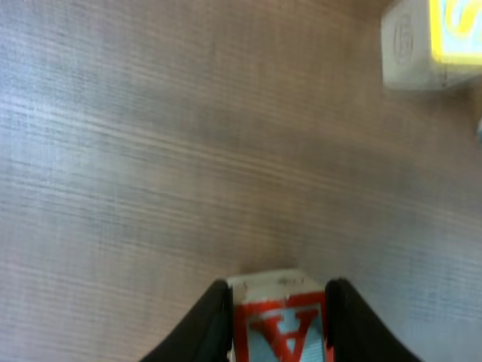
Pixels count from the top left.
[request] gripper pushed 0.02m where it points... still short of the cube at (443, 34)?
[reply] yes
[request] Need to align with the cube at (443, 34): what's my horizontal and vertical correction?
[reply] right: 0.06m, then up: 0.07m
